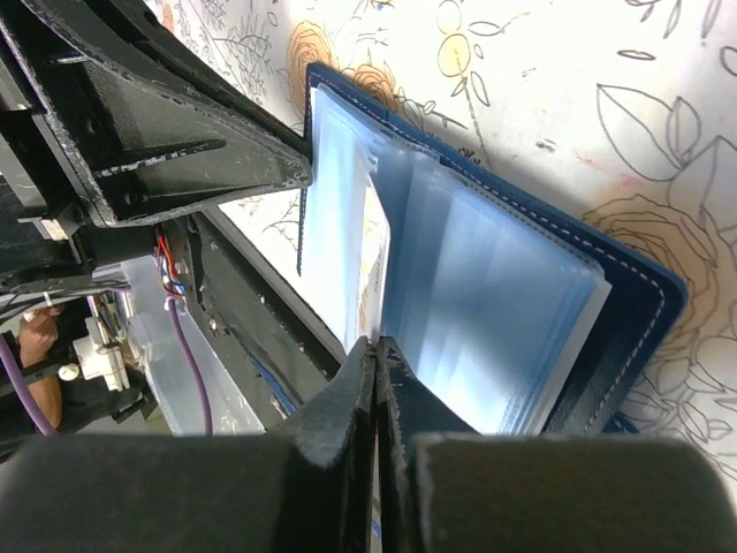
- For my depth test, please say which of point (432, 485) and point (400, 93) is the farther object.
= point (400, 93)
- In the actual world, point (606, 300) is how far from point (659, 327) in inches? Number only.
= 0.5
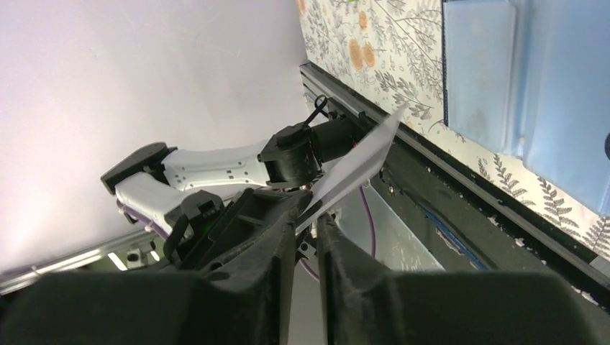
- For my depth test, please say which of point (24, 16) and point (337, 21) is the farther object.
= point (24, 16)
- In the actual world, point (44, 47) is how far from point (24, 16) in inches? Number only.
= 2.1
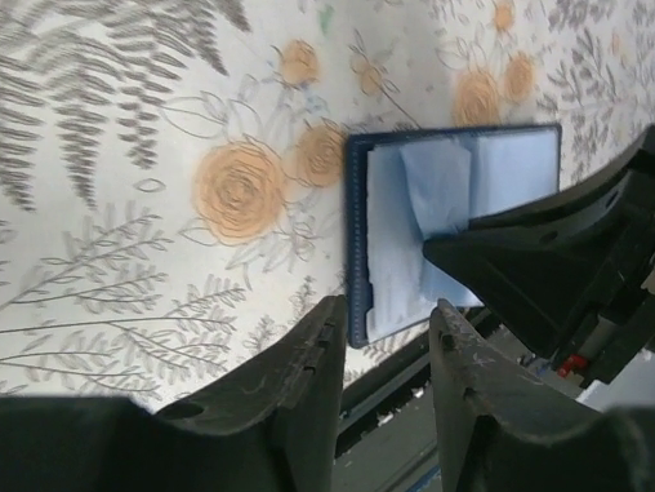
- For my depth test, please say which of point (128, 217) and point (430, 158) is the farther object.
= point (430, 158)
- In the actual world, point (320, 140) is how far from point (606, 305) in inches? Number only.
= 5.3
